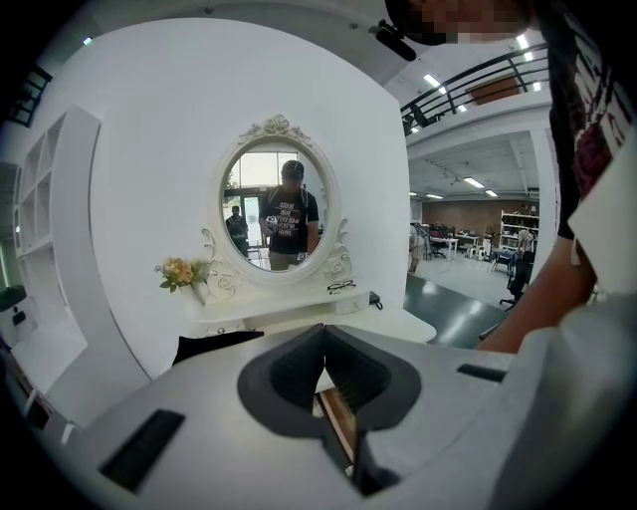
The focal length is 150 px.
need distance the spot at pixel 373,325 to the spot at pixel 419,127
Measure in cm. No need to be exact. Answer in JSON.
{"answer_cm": 407}
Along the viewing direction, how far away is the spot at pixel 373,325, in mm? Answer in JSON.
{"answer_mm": 545}
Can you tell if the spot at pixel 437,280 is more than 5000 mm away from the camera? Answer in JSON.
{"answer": false}
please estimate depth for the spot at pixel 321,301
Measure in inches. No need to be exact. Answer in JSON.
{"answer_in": 23}
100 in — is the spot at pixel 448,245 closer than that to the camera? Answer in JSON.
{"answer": false}
